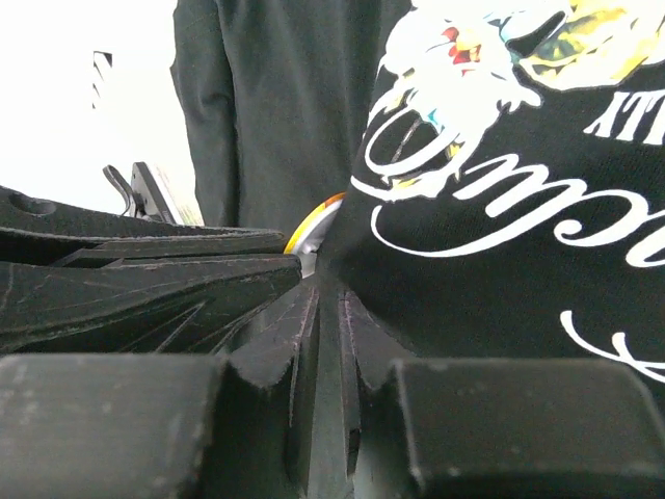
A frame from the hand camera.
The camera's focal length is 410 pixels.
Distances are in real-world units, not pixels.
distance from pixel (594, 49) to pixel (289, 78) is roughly 134 mm
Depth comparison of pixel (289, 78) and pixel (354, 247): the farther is pixel (289, 78).
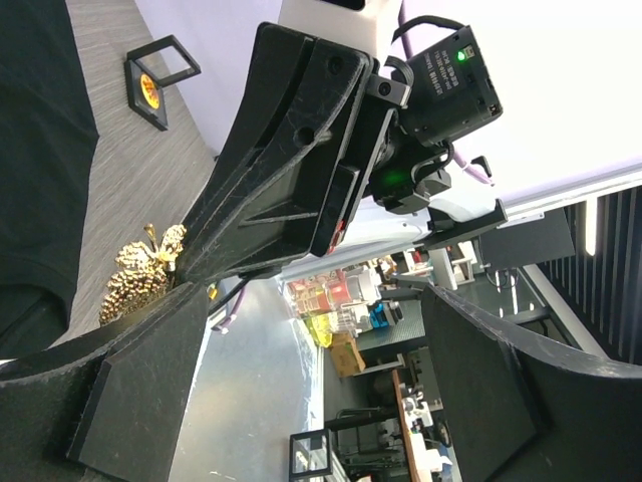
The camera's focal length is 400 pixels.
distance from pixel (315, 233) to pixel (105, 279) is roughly 255 mm
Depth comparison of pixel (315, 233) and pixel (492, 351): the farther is pixel (315, 233).
